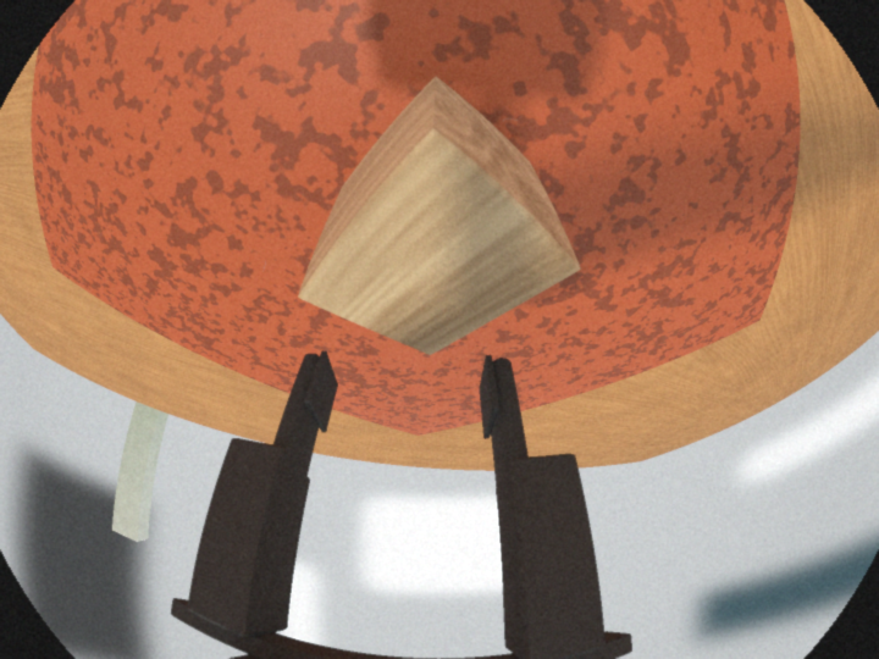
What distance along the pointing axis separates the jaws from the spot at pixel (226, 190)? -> Roughly 27 mm.
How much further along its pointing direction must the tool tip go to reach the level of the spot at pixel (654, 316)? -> Roughly 47 mm.
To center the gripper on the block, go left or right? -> Right.
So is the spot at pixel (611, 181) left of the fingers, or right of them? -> Right.
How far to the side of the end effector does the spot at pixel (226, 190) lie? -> 65 mm left.
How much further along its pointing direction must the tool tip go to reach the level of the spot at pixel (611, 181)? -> Roughly 28 mm.
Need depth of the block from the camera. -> Roughly 47 mm.
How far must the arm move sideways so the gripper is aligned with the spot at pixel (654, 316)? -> 137 mm right.
